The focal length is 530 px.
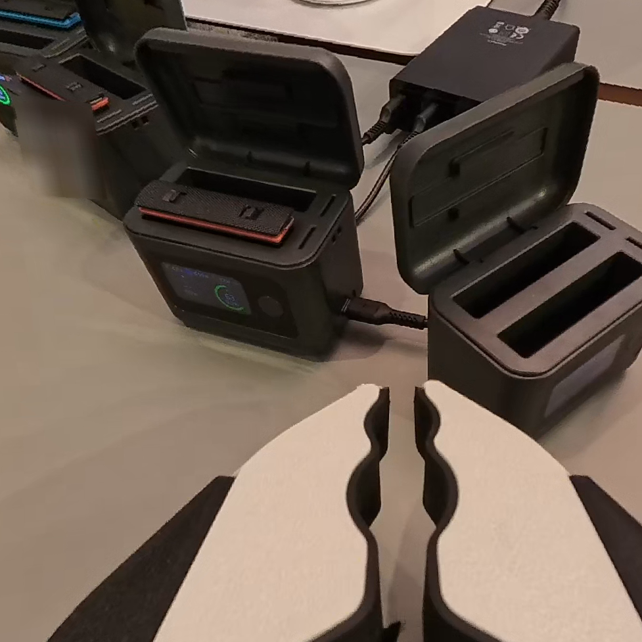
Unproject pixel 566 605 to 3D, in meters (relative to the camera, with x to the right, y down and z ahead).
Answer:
(0.033, 0.038, 0.061)

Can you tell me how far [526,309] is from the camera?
15.4 cm

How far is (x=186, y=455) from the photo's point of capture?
0.197m

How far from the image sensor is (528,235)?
17.6 cm

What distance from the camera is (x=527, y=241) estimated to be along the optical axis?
0.174 metres

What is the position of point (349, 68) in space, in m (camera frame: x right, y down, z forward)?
(0.024, -0.155, 0.378)

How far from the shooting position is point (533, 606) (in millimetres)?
62

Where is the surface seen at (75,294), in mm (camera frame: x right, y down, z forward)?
(-107, -7, 266)

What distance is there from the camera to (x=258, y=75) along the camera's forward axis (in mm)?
199

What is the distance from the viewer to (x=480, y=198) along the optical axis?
17.5 centimetres

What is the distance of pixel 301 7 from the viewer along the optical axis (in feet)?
1.444

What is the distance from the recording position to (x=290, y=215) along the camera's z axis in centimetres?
19.1
